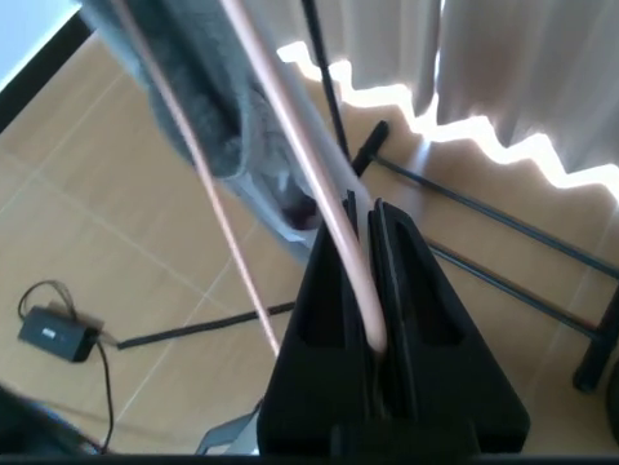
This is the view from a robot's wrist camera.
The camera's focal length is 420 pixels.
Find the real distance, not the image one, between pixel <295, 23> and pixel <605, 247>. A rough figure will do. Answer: 91 centimeters
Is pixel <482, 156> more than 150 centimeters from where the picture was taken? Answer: no
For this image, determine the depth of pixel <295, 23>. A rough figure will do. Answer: 104 centimeters
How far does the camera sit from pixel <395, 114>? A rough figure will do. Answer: 115 centimeters
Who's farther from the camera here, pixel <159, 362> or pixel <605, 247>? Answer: pixel <159, 362>
